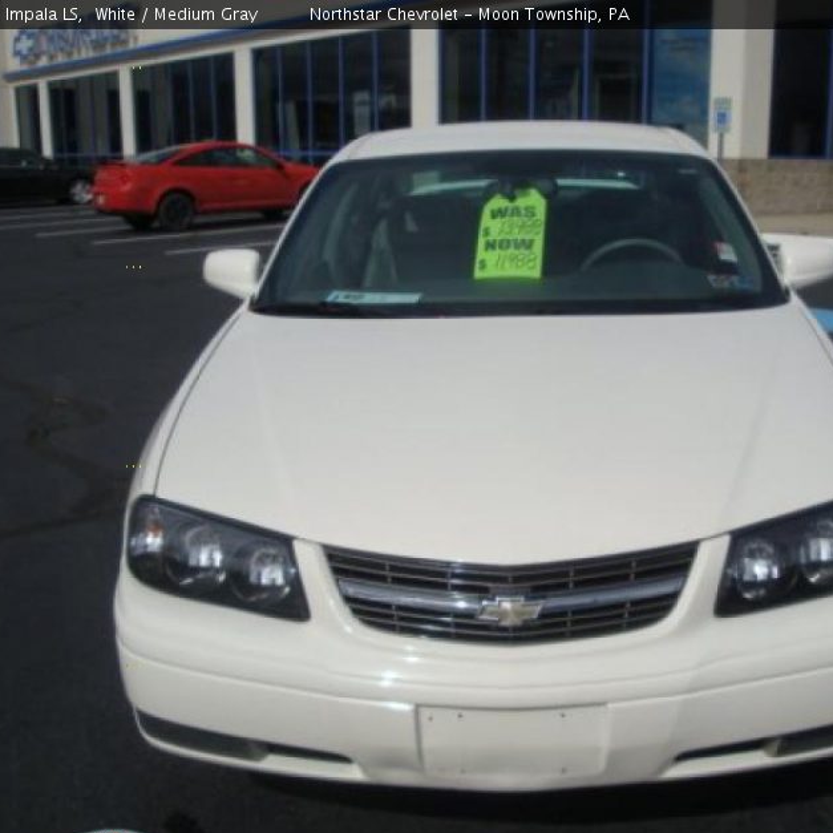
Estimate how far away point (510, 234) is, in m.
3.818
